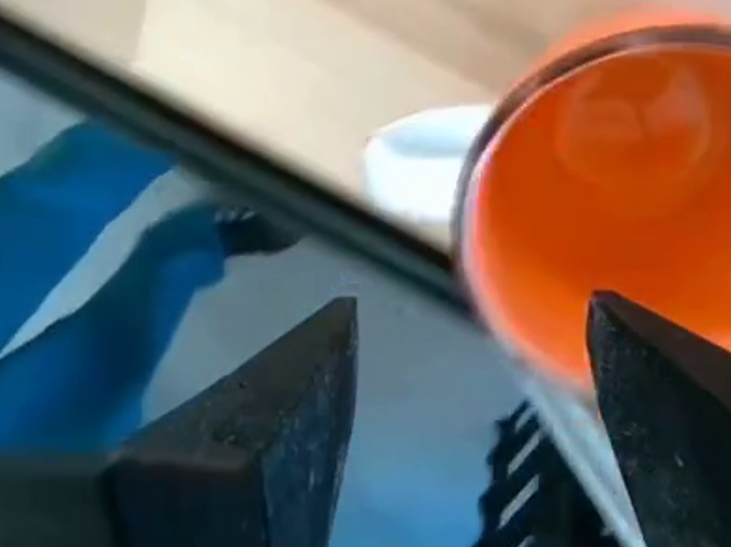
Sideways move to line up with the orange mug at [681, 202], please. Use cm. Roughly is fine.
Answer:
Probably 8cm to the right.
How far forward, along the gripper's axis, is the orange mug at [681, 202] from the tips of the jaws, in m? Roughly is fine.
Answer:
0.10m.
